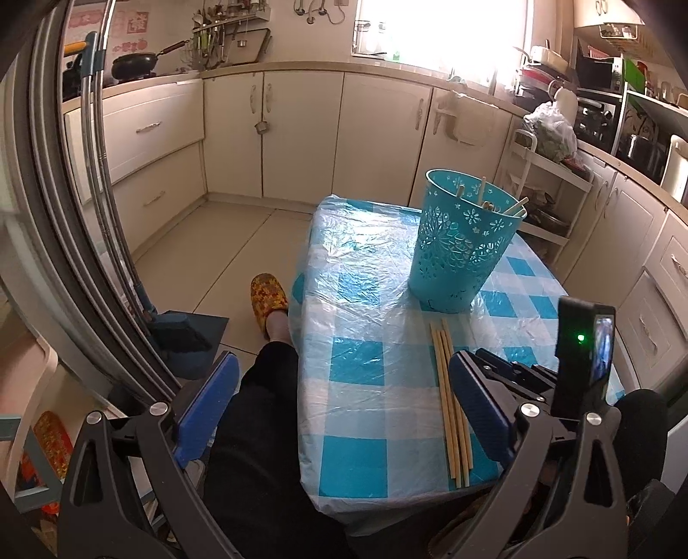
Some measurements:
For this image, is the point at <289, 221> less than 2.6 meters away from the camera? yep
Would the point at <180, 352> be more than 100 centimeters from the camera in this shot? nope
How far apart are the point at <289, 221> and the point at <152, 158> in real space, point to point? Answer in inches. 29.3 inches
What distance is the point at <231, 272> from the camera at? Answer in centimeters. 97.1 centimeters
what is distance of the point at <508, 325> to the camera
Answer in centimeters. 32.4 centimeters
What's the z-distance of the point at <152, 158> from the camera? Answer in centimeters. 80.4 centimeters
